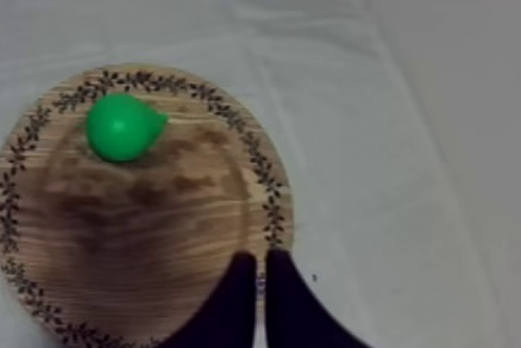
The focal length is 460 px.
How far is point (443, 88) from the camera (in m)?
0.601
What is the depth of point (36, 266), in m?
0.378
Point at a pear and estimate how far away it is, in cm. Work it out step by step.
Position in the image: (123, 126)
Opposite edges: (103, 157), (138, 99)
Apparent span = √((138 - 103)² + (157 - 99)²) = 68 px
True span ≈ 6.3 cm
Depth = focal length × true span / apparent span = 460 × 6.3 / 68 = 42.6 cm
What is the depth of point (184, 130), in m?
0.483
